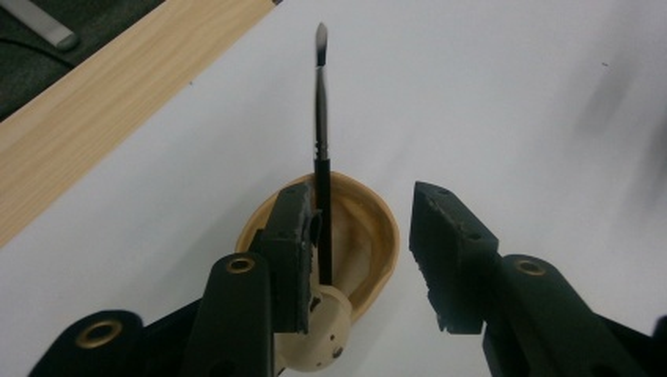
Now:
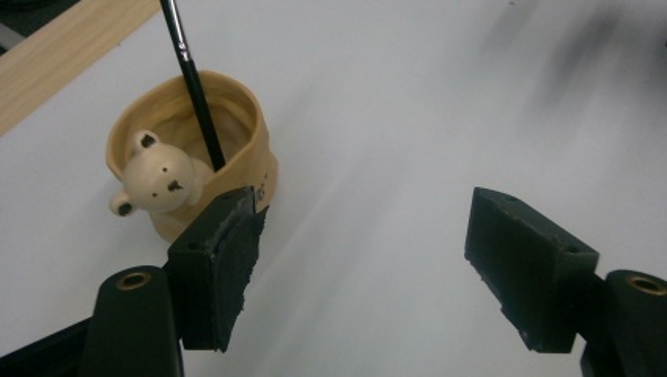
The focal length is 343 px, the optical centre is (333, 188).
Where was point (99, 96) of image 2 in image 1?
[174, 145]
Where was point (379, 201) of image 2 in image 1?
hidden
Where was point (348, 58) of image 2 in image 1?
[438, 112]
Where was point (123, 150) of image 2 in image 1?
hidden
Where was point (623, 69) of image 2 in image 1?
out of view
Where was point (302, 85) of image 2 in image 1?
[392, 142]
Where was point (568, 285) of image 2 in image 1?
on the gripper
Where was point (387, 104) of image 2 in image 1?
[482, 169]
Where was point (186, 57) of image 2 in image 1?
[321, 160]
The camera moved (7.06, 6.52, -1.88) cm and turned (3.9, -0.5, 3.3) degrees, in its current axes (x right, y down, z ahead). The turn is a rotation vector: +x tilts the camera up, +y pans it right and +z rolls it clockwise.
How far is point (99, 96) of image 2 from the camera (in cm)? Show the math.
In image 1: (174, 145)
Lens distortion: small
Without the rotation = (174, 145) rotated by (-3.9, 0.5, -3.3) degrees = (177, 178)
Shift in y = 178 - 96 = 82 px
Pixels from centre = 178 - 188 = -10 px
Depth = (focal length · move down - pixels from centre · move ahead) / shift = (343 · 6.52 - (-10) · (-1.88)) / 82 = (2236.36 - 18.8) / 82 = 2217.56 / 82 = 27.0 cm
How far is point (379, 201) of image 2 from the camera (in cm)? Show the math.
In image 1: hidden, so can't triangulate
Depth by eye ≈ 24.2 cm
